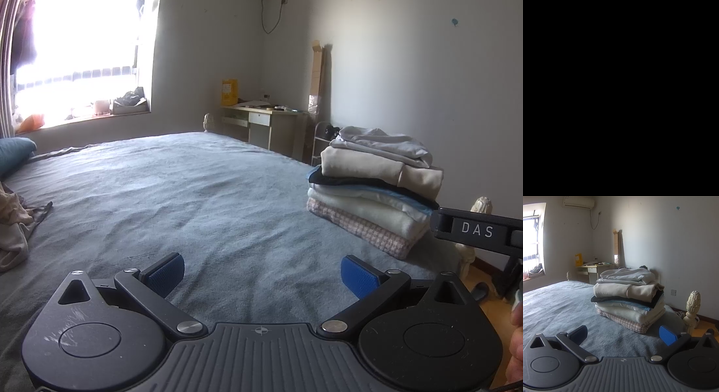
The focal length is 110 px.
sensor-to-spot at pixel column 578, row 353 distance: 6 cm
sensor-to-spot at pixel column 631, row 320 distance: 43 cm
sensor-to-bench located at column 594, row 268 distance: 187 cm
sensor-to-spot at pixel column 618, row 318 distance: 49 cm
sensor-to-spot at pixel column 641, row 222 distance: 152 cm
